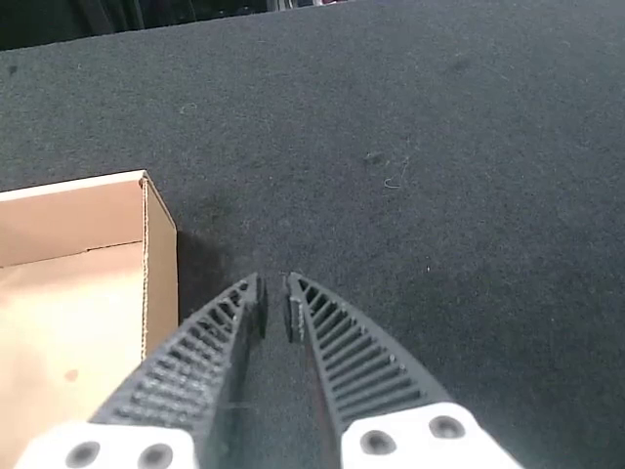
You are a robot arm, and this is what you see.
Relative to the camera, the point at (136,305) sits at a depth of 23.2 centimeters.
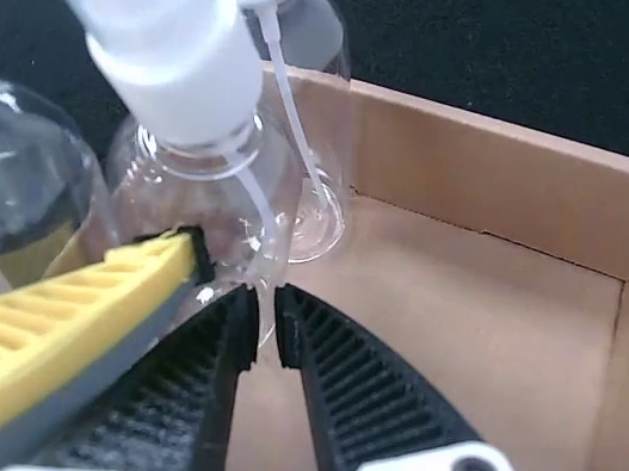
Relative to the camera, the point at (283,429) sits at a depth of 17.3 centimeters.
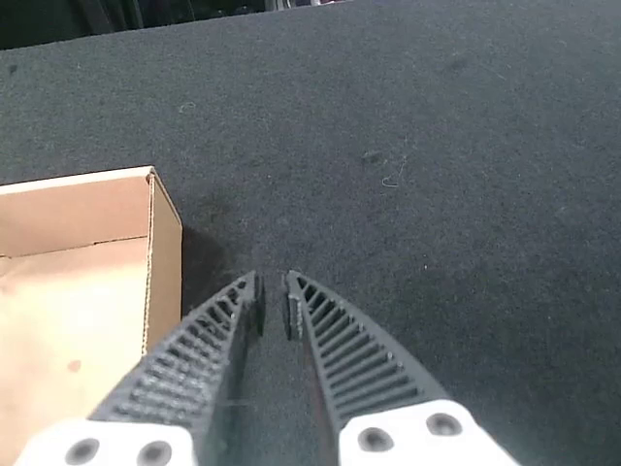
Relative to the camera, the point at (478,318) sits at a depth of 21.3 centimeters.
